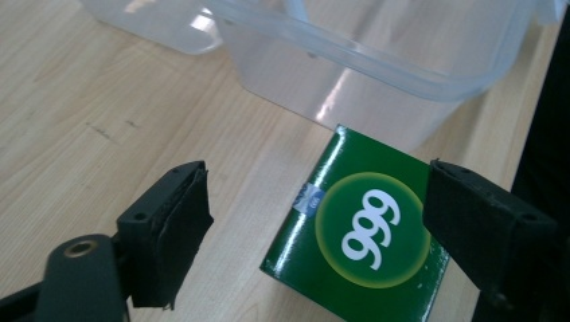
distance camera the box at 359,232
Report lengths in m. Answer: 0.138m.
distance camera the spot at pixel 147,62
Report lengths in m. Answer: 0.277m.
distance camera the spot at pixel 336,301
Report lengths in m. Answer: 0.129m.
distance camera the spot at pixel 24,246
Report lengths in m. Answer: 0.222m.
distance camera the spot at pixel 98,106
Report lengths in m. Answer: 0.262m.
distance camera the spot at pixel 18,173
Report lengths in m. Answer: 0.243m.
